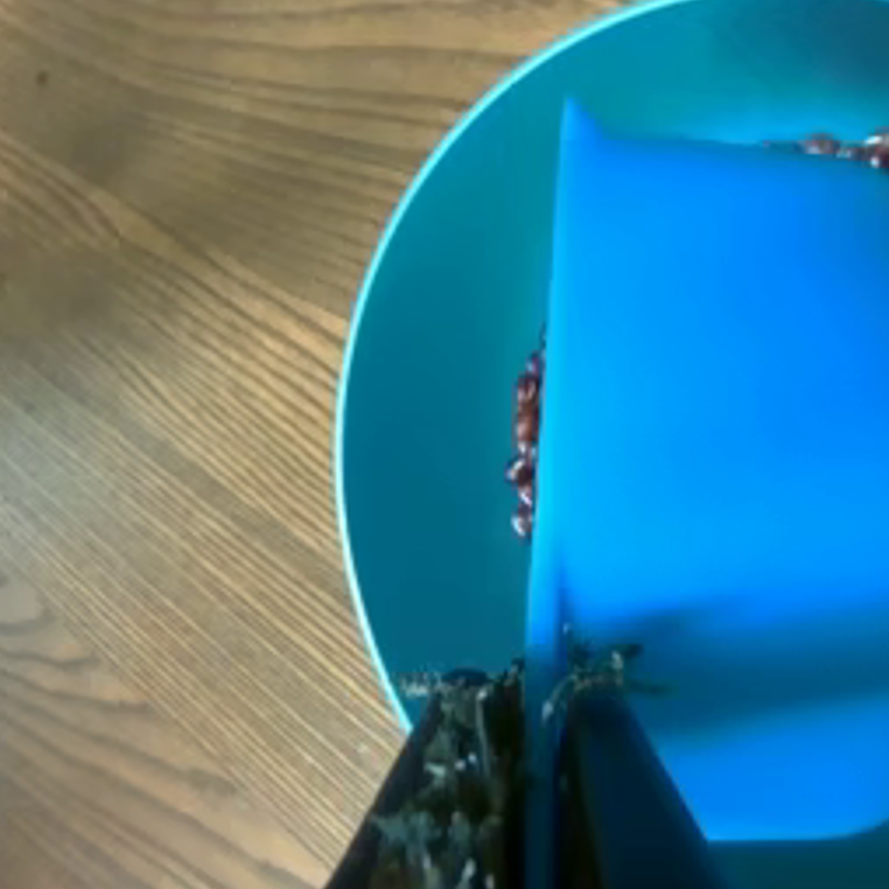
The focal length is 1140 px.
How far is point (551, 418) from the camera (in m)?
0.099
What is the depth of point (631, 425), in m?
0.100
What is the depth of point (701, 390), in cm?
10.1
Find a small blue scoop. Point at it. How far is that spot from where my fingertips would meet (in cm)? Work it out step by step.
Where the fingertips would meet: at (554, 733), depth ≈ 9.5 cm
Small blue scoop: at (771, 467), depth ≈ 10.0 cm
Forward = object depth - fingertip depth = 10.0 - 9.5 = 0.5 cm
Right of the fingertips ≈ 1.9 cm
Down from the fingertips ≈ -2.2 cm
Total distance = √(forward² + right² + down²) = √(0.5² + 1.9² + (-2.2)²) = 2.9 cm
